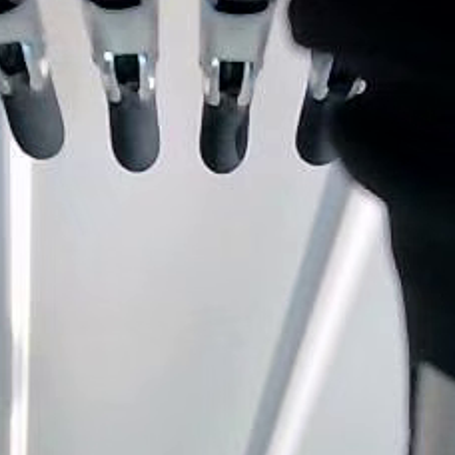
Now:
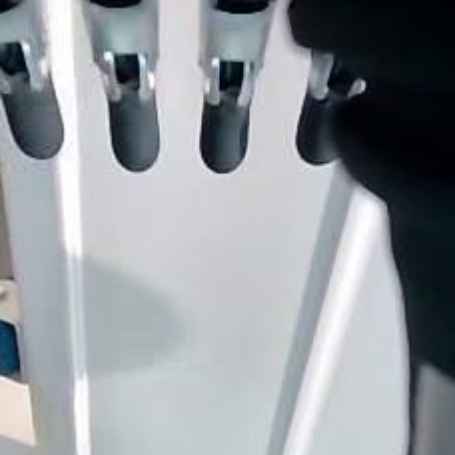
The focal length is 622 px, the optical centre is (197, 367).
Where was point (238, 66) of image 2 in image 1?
on the gripper
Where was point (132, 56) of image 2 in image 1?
on the gripper
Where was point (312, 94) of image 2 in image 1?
on the gripper
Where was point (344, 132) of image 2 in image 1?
on the gripper
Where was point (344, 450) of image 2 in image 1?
out of view
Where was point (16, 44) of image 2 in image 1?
on the gripper
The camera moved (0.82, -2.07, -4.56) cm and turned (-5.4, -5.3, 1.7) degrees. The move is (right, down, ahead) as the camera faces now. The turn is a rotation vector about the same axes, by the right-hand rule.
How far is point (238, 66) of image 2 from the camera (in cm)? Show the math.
Same point in image 1: it moves with the camera, so can't triangulate
Depth by eye ~ 16.0 cm
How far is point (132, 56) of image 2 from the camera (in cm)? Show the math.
Same point in image 1: it moves with the camera, so can't triangulate
Depth by eye ~ 16.1 cm
